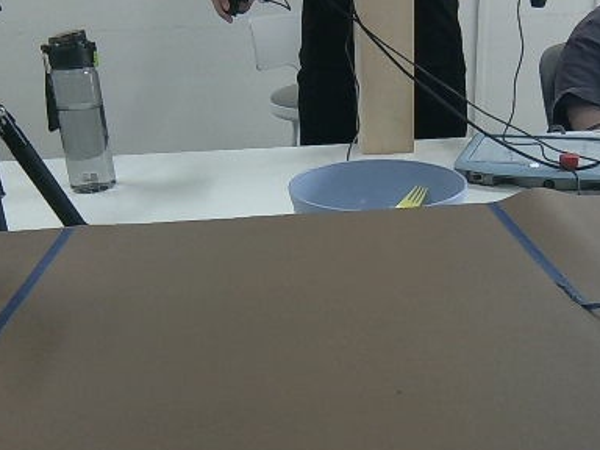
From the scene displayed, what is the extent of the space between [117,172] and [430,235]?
0.756 m

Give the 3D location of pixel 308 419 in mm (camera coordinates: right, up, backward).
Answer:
(4, -104, -385)

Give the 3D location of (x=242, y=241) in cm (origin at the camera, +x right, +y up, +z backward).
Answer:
(-4.9, -1.5, -64.1)

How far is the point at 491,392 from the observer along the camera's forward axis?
1.301ft

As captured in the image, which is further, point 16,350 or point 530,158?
point 530,158

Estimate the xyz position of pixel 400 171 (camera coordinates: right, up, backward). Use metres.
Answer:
(0.122, 0.065, -0.881)

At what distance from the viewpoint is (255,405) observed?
15.81 inches

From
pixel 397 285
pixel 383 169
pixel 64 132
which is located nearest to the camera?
pixel 397 285

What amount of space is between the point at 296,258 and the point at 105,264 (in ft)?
0.507

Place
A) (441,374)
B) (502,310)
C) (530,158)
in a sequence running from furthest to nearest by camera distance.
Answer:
(530,158) > (502,310) > (441,374)

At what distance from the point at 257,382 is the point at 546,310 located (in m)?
0.206

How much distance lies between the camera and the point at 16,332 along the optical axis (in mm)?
503

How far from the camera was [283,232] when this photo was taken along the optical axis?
65.6cm

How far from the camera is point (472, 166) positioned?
3.599 feet

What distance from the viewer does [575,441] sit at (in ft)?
1.151

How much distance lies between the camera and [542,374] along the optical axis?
1.351 feet

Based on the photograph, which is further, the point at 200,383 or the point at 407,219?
the point at 407,219

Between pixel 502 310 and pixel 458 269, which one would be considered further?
pixel 458 269

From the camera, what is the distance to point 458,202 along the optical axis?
0.743 meters

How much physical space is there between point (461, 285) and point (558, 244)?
119 mm

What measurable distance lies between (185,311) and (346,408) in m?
0.169

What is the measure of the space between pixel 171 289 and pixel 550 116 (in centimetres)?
134.5

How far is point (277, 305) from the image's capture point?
0.518 m
